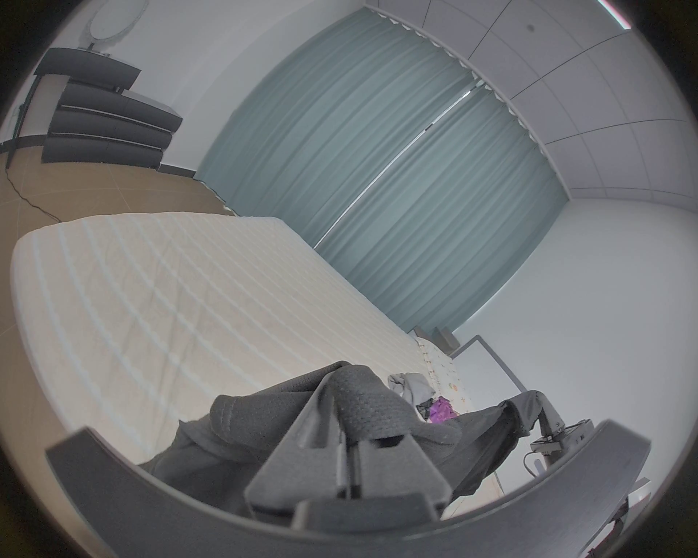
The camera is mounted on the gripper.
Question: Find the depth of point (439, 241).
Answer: 1.60 metres

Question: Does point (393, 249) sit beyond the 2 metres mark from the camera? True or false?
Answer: false

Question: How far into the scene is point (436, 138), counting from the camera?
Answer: 1.33 metres

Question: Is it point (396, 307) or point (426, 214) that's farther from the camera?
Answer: point (396, 307)

